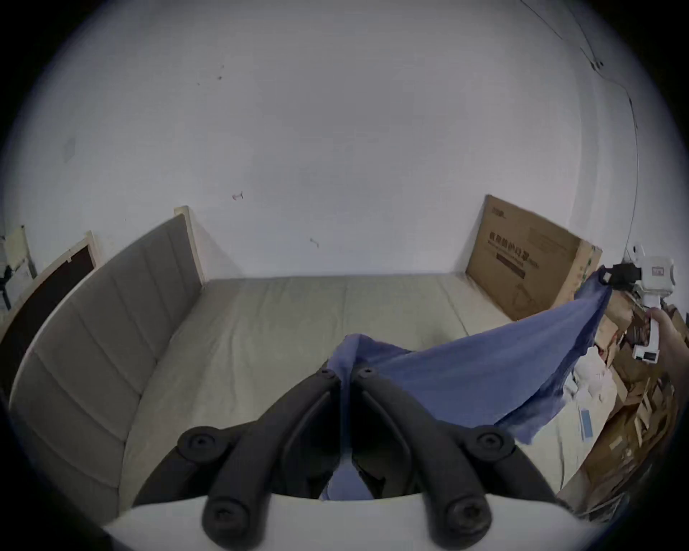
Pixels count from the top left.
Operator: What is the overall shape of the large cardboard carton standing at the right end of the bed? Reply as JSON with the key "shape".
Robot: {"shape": "rectangular box"}
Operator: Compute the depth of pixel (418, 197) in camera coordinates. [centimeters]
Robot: 87.2 centimeters
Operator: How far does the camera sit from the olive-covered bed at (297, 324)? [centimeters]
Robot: 69.0 centimeters
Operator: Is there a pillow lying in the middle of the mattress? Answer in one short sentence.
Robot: No, there is no pillow in the middle of the mattress.
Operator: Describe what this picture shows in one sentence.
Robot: A black gripper and a second white gripper on the right hold a piece of blue fabric stretched over a bed, with a plain wall behind and cardboard on the right.
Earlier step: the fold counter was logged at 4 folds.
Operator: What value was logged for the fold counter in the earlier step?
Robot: 4 folds
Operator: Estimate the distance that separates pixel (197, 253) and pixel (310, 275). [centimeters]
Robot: 57.6 centimeters
